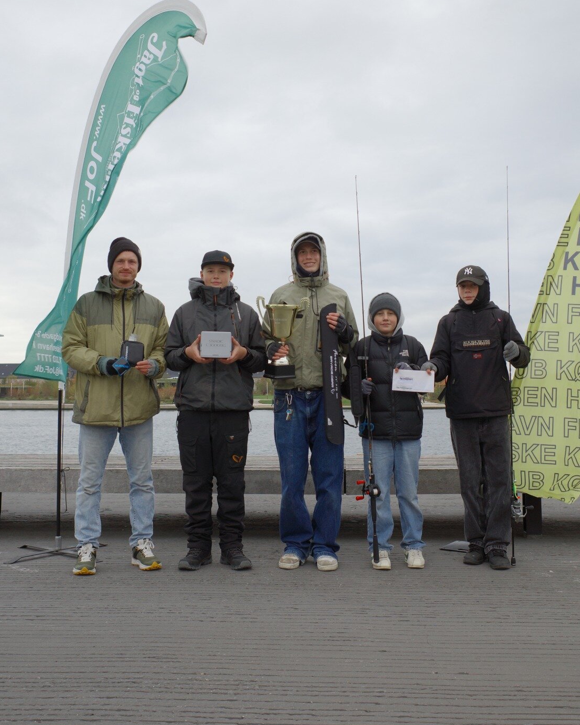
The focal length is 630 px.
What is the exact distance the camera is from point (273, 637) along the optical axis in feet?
9.67

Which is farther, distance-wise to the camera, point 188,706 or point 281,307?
point 281,307

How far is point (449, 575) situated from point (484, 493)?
0.82m

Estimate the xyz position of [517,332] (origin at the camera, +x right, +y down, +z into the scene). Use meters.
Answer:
(1.65, -0.22, 4.57)

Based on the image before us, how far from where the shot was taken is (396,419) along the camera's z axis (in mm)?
4428

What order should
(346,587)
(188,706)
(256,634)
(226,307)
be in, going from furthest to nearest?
(226,307), (346,587), (256,634), (188,706)

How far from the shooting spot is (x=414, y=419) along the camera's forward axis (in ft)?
14.6

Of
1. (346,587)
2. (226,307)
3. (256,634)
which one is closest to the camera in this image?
(256,634)

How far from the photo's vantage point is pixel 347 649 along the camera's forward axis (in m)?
2.80

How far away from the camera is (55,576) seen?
4.00 metres

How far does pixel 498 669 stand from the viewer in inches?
103

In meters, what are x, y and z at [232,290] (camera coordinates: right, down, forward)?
(-0.41, -0.51, 4.50)

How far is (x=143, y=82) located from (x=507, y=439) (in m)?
4.12

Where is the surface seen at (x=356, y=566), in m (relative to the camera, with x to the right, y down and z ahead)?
(0.45, 1.37, 4.29)

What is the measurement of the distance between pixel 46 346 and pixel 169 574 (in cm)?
193

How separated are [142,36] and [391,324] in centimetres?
335

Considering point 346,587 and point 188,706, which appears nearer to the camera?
point 188,706

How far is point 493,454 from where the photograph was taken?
14.7 ft

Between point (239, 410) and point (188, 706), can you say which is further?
point (239, 410)

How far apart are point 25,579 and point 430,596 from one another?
2.44 m

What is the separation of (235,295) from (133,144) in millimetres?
1753

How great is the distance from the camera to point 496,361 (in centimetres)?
453

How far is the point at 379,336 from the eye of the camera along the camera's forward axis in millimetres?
4619
